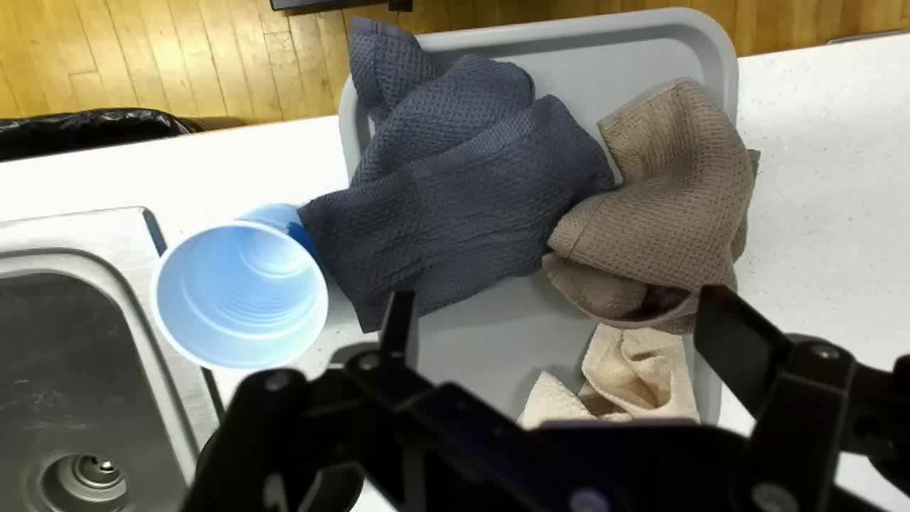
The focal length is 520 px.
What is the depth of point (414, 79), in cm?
35.3
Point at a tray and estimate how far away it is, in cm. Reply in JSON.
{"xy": [513, 333], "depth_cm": 45.3}
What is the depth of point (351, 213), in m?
0.366
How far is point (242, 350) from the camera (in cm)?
30.9
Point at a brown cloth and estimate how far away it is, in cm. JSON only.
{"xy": [645, 242], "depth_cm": 34.2}
